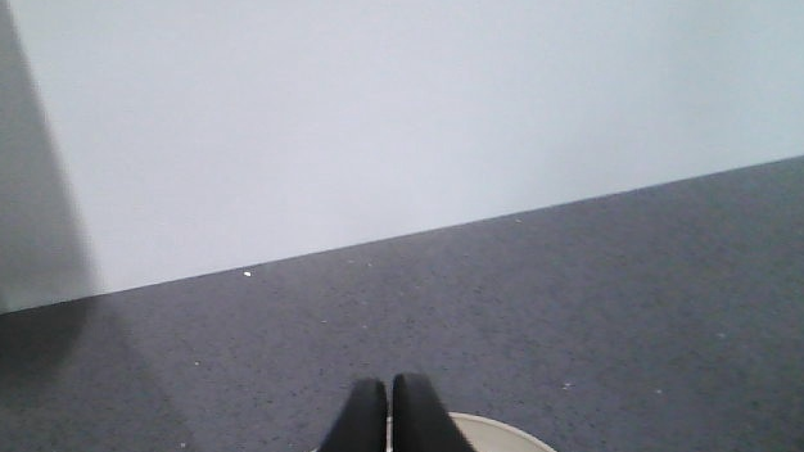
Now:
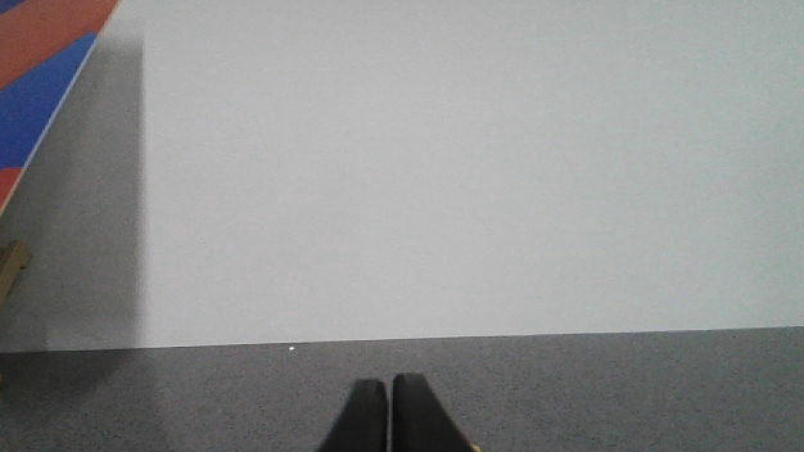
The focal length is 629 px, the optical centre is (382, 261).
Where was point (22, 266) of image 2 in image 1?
out of view
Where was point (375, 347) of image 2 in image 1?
[329, 261]
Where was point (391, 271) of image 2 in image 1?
[330, 181]
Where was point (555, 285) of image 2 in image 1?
[491, 168]
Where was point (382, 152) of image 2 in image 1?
[299, 64]
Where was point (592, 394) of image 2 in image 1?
[532, 287]
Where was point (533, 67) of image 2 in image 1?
out of view
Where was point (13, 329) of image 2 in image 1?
out of view
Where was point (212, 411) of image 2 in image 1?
[189, 363]
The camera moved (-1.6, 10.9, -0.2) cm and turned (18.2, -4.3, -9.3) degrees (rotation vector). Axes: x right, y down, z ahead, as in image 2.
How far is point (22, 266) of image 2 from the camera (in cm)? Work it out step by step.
In image 1: out of view, so can't triangulate
Depth: about 60.3 cm
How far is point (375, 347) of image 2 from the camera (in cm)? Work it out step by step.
In image 1: (329, 261)
Lens distortion: small
Corrected for the turn = (329, 261) rotated by (-18.2, 4.3, 9.3) degrees = (359, 461)
Disparity in y = 461 - 347 = 114 px
Pixels from centre = 461 - 261 = 200 px
Depth = (focal length * move down - pixels from centre * move ahead) / disparity = (629 * 10.9 - 200 * (-0.2)) / 114 = (6856.1 - (-40)) / 114 = 6896.1 / 114 = 60.5 cm
